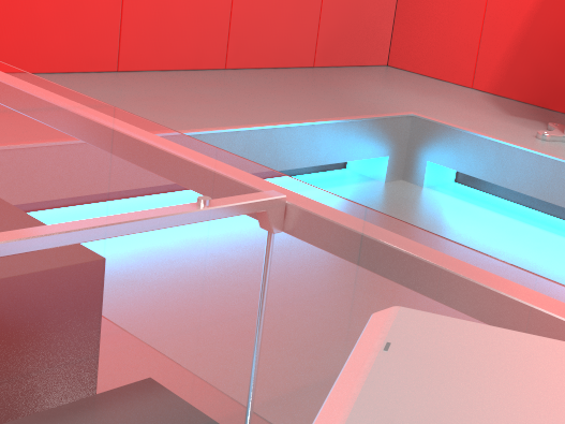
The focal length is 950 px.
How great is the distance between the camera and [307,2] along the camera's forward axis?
4.00m

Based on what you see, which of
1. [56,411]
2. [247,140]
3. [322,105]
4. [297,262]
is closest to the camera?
[56,411]

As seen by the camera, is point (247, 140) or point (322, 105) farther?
point (322, 105)

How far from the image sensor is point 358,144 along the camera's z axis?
10.7 ft

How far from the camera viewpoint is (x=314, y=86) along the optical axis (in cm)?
370

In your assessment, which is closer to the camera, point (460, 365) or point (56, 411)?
point (56, 411)

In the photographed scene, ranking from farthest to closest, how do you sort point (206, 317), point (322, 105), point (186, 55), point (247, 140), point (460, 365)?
point (186, 55) > point (322, 105) > point (247, 140) > point (206, 317) > point (460, 365)

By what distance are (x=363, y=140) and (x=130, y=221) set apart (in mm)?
2691

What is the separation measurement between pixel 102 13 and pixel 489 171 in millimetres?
1442

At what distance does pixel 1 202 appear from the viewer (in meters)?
0.62

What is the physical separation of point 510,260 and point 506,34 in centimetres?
155

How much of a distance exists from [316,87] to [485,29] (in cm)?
89

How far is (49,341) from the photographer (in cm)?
45

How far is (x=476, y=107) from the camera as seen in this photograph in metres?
3.70

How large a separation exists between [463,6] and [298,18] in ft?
2.45

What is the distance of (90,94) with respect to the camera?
304 centimetres

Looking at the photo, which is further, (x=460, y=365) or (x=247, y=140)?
(x=247, y=140)

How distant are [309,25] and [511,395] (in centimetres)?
376

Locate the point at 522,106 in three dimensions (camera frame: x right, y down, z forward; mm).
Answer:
(995, -436, 3866)

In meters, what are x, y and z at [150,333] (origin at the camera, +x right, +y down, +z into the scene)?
(-0.06, 0.06, 0.46)

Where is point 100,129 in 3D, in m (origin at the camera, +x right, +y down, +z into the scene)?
(-0.15, -0.07, 0.83)

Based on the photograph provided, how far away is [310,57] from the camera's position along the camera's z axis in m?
4.11

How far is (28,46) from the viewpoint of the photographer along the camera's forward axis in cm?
320
